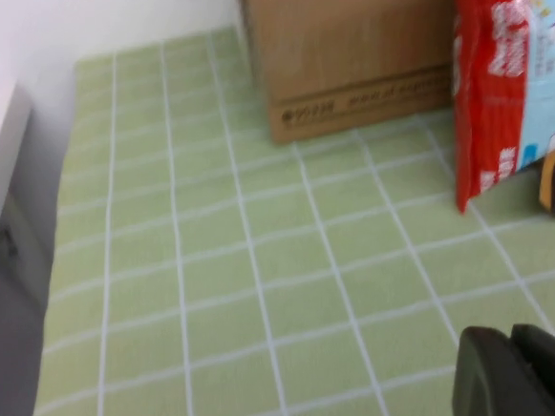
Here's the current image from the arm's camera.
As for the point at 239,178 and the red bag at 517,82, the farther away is the point at 239,178.
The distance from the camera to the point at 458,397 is 11.2 cm.
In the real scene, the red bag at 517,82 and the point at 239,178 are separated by 20.1 cm, point to point.
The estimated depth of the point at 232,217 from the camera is 40.4 cm.
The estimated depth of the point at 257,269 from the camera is 36.5 cm.
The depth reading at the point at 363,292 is 34.1 cm.
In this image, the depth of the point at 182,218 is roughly 41.0 cm.
